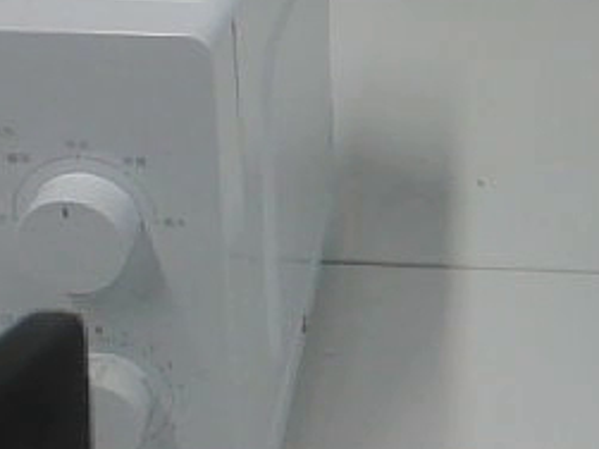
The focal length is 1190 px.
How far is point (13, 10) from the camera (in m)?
0.387
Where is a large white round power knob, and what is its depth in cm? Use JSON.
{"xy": [82, 220], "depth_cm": 38.6}
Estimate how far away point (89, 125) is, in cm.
38.9
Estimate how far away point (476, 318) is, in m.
0.649
